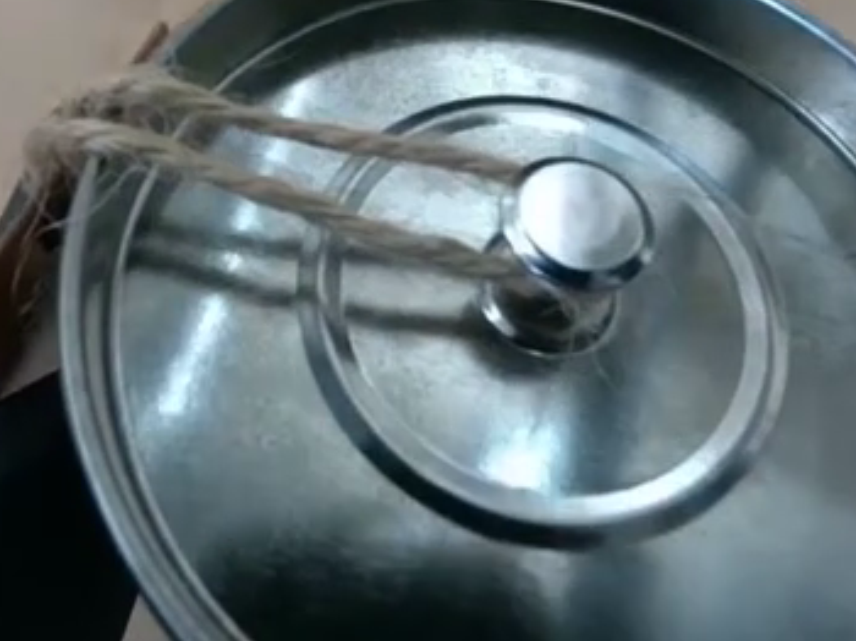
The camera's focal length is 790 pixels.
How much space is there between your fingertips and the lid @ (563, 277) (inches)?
Approximately 1.2 in.

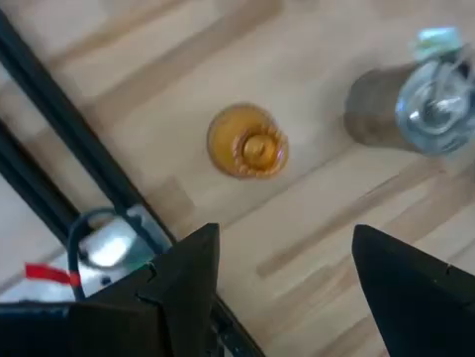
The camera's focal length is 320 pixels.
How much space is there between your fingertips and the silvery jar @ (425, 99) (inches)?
Approximately 6.7 in.

